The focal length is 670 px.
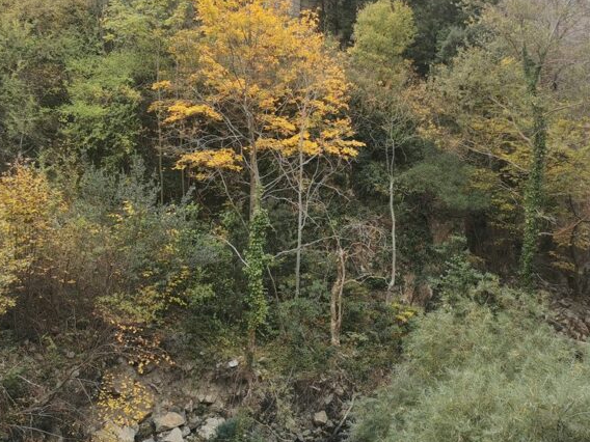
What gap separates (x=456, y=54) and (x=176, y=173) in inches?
421

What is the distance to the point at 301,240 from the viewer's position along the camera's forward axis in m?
18.2

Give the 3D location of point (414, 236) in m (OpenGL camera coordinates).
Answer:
(3.83, -0.48, -21.07)

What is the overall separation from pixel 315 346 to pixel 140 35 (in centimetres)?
986

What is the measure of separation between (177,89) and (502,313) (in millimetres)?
10776

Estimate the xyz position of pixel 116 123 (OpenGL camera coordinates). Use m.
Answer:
(-4.66, 2.63, -18.46)

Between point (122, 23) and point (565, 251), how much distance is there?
17008mm

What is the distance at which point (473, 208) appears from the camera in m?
20.9

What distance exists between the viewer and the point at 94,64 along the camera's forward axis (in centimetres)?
1904

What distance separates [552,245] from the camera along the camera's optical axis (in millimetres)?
24226

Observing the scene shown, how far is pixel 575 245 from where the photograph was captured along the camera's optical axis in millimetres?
22532

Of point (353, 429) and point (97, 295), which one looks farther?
point (97, 295)

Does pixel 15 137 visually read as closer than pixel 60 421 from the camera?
No

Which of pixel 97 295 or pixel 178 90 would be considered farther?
pixel 178 90

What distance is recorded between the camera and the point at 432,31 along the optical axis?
2497 centimetres

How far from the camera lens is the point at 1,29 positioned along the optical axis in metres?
18.4

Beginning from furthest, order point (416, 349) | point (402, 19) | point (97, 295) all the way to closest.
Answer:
point (402, 19) → point (97, 295) → point (416, 349)

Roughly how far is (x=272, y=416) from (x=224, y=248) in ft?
13.7

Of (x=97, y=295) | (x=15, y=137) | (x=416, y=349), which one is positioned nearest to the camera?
(x=416, y=349)

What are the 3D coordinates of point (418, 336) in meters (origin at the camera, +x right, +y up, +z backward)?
(2.16, -2.00, -11.71)

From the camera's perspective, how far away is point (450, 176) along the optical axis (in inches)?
781

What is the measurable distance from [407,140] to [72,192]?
395 inches

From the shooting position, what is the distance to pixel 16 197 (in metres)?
13.5
